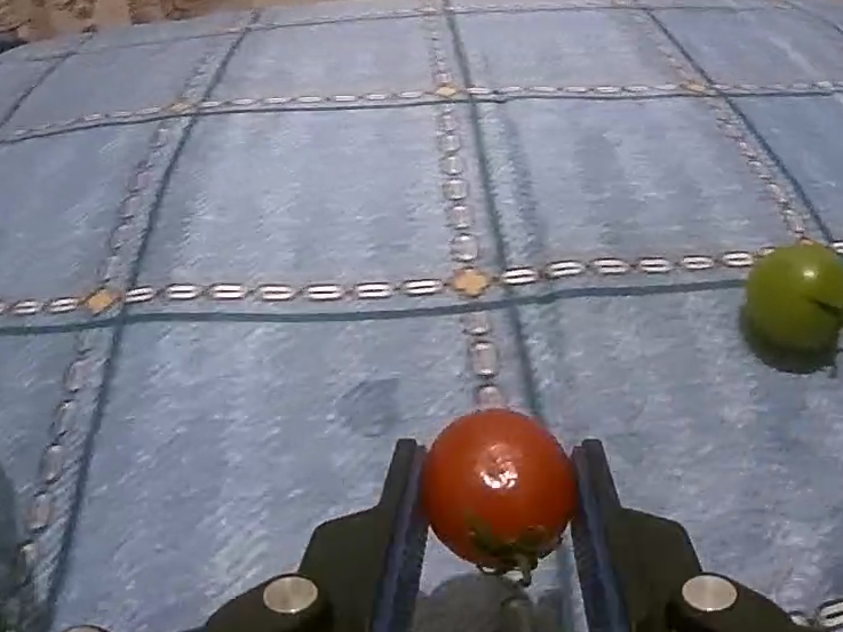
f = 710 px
If the red tomato at pixel (498, 485) got shoved toward the green tomato at pixel (802, 294), would it move to the right from the camera's view? yes
Suppose a pointer is wrongly resting on the green tomato at pixel (802, 294) instead of the red tomato at pixel (498, 485). To fix it, should it slide left or right in the picture? left
In a nearest-first ordering of the red tomato at pixel (498, 485) and the green tomato at pixel (802, 294) by distance from the camera, would placing the green tomato at pixel (802, 294) second be correct or wrong? correct
